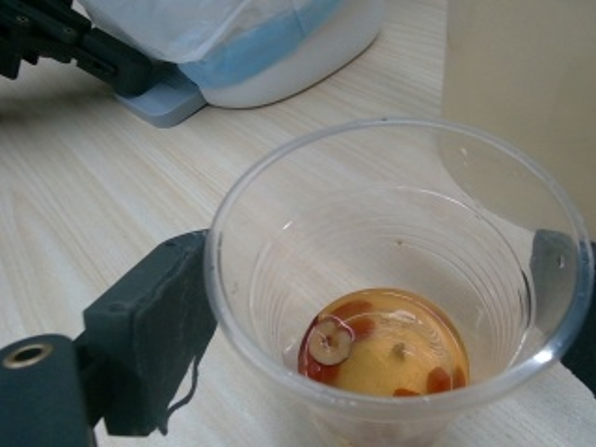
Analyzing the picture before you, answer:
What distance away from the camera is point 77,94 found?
1.031 ft

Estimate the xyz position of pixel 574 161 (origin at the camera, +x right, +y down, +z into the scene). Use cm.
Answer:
(10.7, -2.4, 14.7)

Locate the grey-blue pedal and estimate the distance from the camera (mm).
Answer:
(164, 97), 276 mm

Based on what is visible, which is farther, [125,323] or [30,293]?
[30,293]

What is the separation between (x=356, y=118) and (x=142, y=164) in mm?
133

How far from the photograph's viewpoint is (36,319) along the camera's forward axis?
0.19 metres

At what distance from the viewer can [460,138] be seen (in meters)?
0.10

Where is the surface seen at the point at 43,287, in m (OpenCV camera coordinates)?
(-0.118, 0.030, 0.199)

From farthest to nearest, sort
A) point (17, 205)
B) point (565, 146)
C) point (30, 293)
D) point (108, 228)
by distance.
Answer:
1. point (17, 205)
2. point (108, 228)
3. point (30, 293)
4. point (565, 146)

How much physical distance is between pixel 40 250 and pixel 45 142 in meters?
0.10

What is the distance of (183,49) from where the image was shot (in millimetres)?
230

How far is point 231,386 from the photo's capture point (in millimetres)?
156

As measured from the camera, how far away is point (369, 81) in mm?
280

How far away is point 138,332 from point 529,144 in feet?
0.51

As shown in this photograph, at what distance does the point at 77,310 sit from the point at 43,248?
0.05 metres

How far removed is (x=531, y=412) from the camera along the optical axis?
13.3cm

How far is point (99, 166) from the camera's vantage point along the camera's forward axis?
255mm

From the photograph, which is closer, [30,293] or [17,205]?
[30,293]
